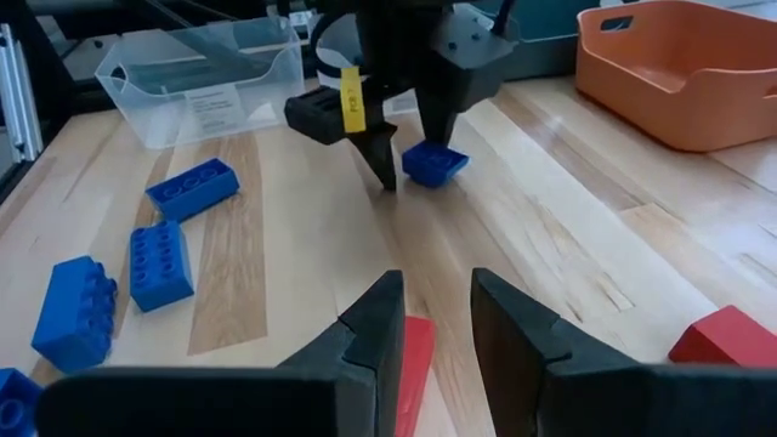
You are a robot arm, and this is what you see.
If each half of the frame held a separate inventory, which half's inventory, right or left, would be missing the blue block at (71, 339)?
[1] left
[2] right

[2] right

If the red block at (726, 339) were moved across to the opposite side of the gripper, which way would it go in the image, left or right?
[1] left
[2] right

[1] left

If the arm must stay on the far side of the blue block at (71, 339) from the red block at (726, 339), which side of the blue block at (71, 339) should it be on, left or right?
[1] left
[2] right

[1] left

